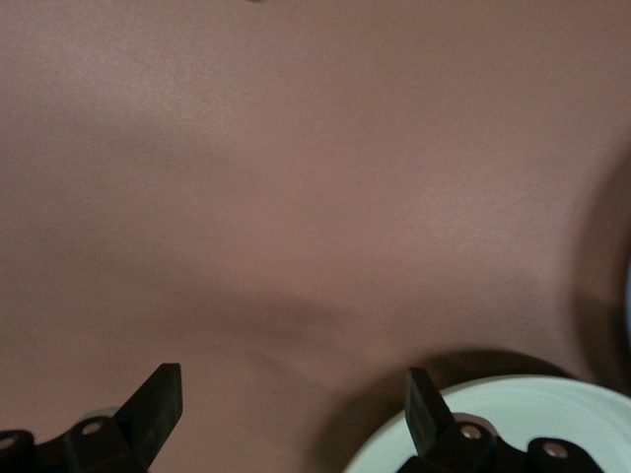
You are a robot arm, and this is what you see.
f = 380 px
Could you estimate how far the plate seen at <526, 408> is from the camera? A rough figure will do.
~0.20 meters
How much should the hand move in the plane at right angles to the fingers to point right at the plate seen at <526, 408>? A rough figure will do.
right 0.12 meters, down 0.03 meters
